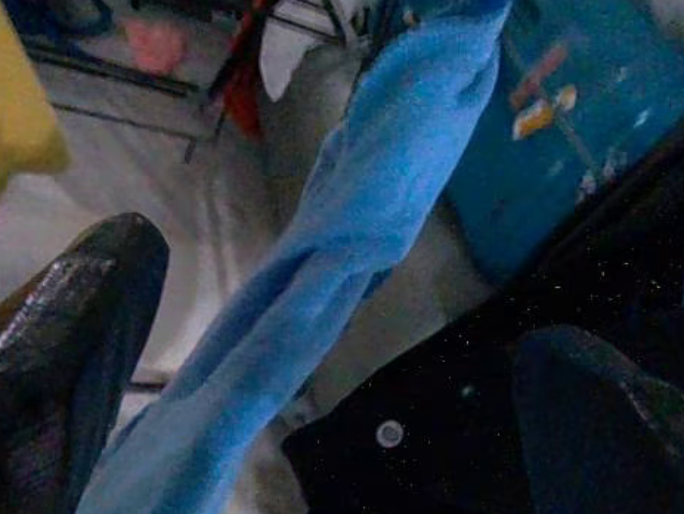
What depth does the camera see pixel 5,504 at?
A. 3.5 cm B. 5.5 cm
B
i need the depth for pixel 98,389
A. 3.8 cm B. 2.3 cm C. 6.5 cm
C
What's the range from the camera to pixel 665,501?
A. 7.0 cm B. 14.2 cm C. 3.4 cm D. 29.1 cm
A
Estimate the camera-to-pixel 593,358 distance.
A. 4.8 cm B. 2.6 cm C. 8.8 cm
C
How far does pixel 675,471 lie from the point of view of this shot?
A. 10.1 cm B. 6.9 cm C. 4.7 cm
B
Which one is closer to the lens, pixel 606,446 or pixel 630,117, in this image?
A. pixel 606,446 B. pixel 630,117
A
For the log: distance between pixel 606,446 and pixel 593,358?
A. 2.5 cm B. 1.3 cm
B
